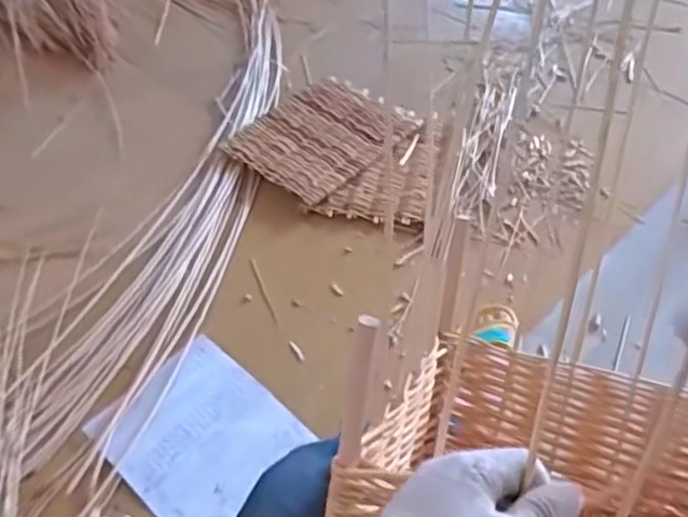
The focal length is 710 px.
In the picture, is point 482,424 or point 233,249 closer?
point 482,424

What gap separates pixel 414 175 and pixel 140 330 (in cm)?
54.2

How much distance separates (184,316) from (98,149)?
1.535 feet

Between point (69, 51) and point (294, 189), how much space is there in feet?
2.38

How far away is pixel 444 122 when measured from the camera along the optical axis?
4.513ft

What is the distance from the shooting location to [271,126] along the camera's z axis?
137.0cm

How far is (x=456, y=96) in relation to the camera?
141.9cm

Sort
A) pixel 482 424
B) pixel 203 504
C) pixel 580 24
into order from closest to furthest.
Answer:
pixel 482 424 < pixel 203 504 < pixel 580 24

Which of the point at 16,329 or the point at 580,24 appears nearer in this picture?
the point at 16,329

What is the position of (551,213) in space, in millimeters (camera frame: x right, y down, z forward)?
(360, -79, 1220)

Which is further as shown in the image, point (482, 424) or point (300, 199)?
point (300, 199)

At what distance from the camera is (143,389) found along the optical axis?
1066 millimetres

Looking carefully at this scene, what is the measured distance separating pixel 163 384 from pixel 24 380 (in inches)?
7.86

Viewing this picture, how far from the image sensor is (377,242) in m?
1.21

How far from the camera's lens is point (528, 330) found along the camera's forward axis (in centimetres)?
107.5

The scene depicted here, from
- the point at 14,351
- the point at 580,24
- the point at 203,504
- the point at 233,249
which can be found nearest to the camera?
the point at 203,504

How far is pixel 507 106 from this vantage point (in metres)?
1.39

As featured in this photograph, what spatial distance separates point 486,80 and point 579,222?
1.319 feet

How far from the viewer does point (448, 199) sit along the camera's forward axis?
125.0 centimetres

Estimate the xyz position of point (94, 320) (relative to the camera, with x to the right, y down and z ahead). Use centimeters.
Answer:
(-39.1, 9.7, 114.4)

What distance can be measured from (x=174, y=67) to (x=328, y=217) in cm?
58.0

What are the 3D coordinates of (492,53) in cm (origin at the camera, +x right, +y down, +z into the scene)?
(31.3, -43.0, 150.0)

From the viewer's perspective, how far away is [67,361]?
1.10 m
